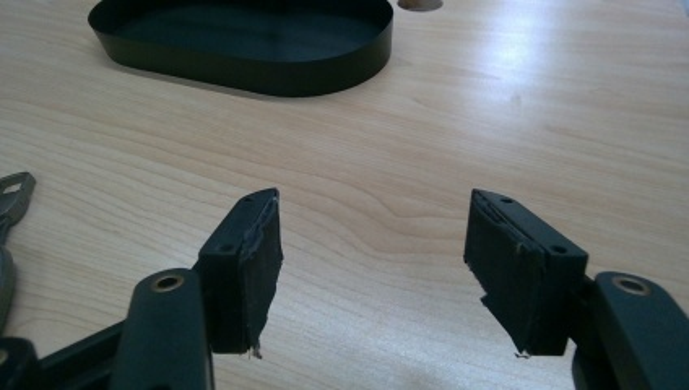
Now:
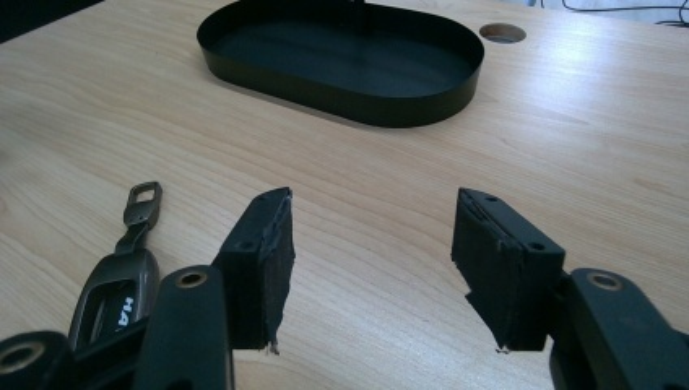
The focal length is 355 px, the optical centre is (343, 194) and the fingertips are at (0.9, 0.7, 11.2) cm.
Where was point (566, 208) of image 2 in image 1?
[477, 159]
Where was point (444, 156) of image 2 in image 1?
[354, 120]
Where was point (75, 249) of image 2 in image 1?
out of view
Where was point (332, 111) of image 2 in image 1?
[238, 86]
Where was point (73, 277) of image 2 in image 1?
out of view
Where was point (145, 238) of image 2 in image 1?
[7, 234]
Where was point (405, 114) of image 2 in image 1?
[315, 81]
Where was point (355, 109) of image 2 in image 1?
[262, 81]
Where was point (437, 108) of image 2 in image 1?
[349, 71]
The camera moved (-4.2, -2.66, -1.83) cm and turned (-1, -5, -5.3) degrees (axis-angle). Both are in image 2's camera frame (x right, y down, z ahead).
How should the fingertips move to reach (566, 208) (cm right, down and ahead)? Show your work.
In image 1: (477, 159)
Lens distortion: small
With the camera's turn undone = (477, 159) rotated by (1, 5, 5.3) degrees = (517, 166)
Shift in x = 517 - 566 = -49 px
Pixels from centre = 517 - 343 = 174 px
Depth = (focal length × move right - pixels from centre × move ahead) / shift = (355 × (-4.2) - 174 × (-1.83)) / (-49) = (-1491 - (-318.42)) / (-49) = -1172.58 / (-49) = 23.9 cm
Right of the camera = (x - centre x) × depth / focal length = (566 - 343) × 23.9 / 355 = 15.0 cm
Down from the camera = (y - centre y) × depth / focal length = (208 - 194) × 23.9 / 355 = 0.9 cm
From the fingertips = (right, down, depth) - fingertips = (15.0, 0.9, 23.9) - (0.9, 0.7, 11.2) = (14.1, 0.2, 12.7) cm
Between the fingers? no
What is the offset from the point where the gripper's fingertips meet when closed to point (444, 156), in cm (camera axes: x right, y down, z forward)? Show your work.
In image 1: (354, 120)
Lens distortion: small
With the camera's turn undone = (354, 120) rotated by (1, 5, 5.3) degrees = (392, 116)
Shift in x = 392 - 444 = -52 px
Pixels from centre = 392 - 343 = 49 px
Depth = (focal length × move right - pixels from centre × move ahead) / shift = (355 × (-4.2) - 49 × (-1.83)) / (-52) = (-1491 - (-89.67)) / (-52) = -1401.33 / (-52) = 26.9 cm
Right of the camera = (x - centre x) × depth / focal length = (444 - 343) × 26.9 / 355 = 7.7 cm
Down from the camera = (y - centre y) × depth / focal length = (156 - 194) × 26.9 / 355 = -2.9 cm
From the fingertips = (right, down, depth) - fingertips = (7.7, -2.9, 26.9) - (0.9, 0.7, 11.2) = (6.8, -3.6, 15.7) cm
Between the fingers? no
